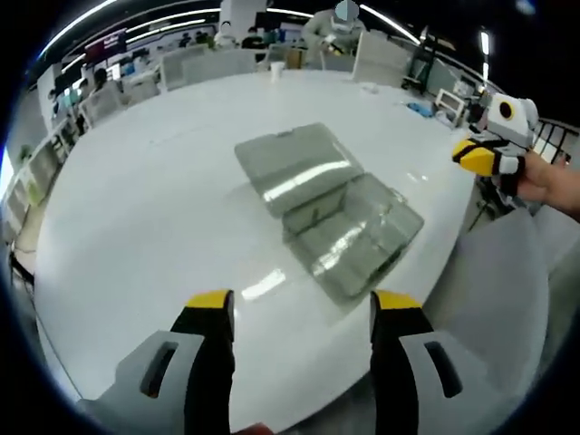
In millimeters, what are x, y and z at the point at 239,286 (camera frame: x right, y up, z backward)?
(-66, -86, -200)

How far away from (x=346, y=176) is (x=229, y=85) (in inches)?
29.73

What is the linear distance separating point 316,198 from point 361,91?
0.91 metres

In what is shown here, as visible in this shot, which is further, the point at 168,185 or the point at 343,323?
the point at 168,185

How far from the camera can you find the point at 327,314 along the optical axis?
190mm

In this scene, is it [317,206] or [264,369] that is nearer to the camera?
[264,369]

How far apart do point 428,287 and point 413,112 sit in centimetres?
91.7

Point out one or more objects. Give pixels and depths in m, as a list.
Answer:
- white table [155, 209]: 0.249 m
- small white cup [276, 70]: 0.780 m

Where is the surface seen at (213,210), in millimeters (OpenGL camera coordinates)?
(-123, 0, -262)

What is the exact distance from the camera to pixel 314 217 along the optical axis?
25.8cm

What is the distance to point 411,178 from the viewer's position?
36.9cm

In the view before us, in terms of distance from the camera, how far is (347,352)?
0.16 m

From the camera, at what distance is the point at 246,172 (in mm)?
236

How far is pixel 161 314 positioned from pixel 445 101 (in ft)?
5.09

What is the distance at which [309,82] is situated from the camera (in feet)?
2.61

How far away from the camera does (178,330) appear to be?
0.194ft

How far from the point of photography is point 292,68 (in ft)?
7.65

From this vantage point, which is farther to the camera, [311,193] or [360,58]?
[360,58]
